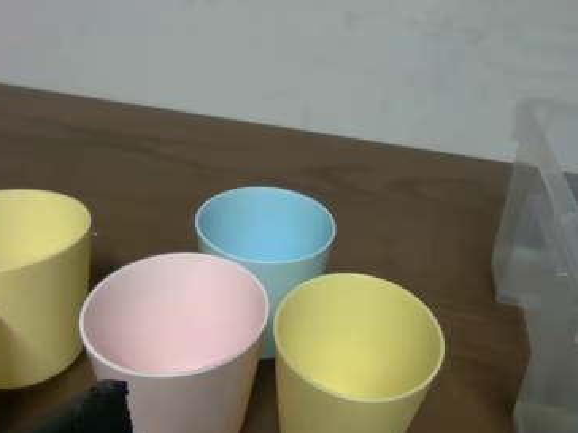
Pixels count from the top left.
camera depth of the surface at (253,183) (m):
0.502
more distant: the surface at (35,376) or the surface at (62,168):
surface at (62,168)
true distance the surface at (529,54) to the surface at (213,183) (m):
0.353
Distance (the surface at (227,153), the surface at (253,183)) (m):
0.064
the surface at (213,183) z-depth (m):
0.497
